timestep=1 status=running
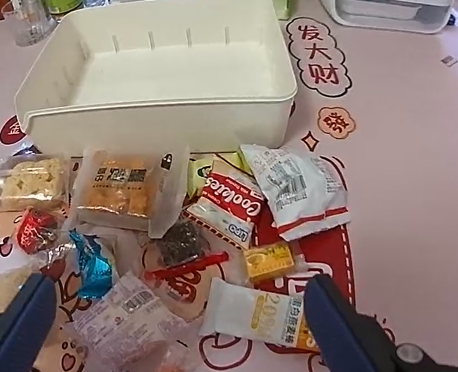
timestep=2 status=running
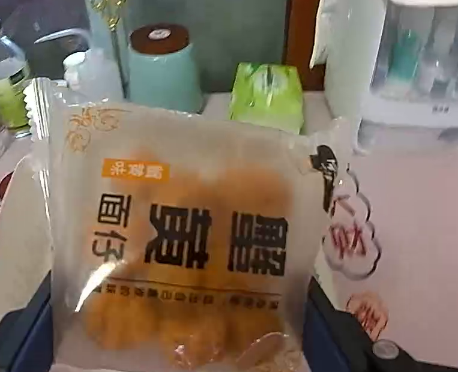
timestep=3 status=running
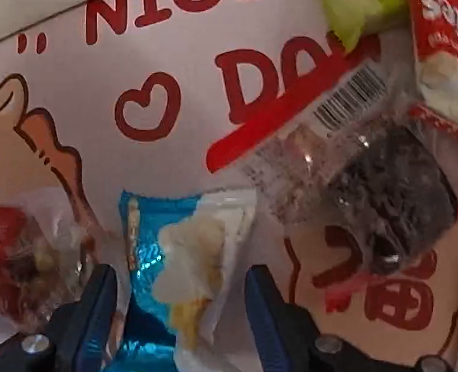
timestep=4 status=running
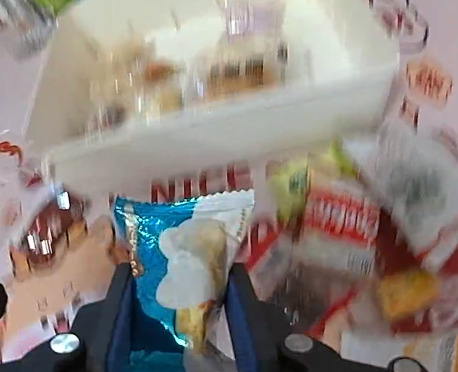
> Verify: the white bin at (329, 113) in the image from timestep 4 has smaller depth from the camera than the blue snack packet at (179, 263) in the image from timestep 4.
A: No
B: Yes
A: No
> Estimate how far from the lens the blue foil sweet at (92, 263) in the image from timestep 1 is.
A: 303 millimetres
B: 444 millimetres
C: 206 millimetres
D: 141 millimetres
A: 303 millimetres
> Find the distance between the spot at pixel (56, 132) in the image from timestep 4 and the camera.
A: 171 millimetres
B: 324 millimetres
B: 324 millimetres
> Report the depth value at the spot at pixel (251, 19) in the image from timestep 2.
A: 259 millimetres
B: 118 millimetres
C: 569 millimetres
C: 569 millimetres
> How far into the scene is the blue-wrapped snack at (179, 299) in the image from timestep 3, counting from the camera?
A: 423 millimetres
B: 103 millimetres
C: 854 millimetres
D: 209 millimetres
B: 103 millimetres
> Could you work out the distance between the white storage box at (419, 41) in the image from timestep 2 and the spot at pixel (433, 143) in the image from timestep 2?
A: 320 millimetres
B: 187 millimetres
B: 187 millimetres
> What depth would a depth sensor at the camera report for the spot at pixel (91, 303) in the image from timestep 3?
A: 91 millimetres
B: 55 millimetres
A: 91 millimetres
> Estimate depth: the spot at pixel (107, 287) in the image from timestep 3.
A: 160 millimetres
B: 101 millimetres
B: 101 millimetres
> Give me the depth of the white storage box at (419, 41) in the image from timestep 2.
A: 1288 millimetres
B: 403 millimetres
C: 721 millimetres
B: 403 millimetres
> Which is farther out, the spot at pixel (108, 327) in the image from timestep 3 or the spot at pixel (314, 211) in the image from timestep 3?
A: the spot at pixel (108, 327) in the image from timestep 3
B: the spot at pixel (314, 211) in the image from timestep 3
B: the spot at pixel (314, 211) in the image from timestep 3
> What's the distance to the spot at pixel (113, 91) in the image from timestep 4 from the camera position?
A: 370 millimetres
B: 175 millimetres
A: 370 millimetres
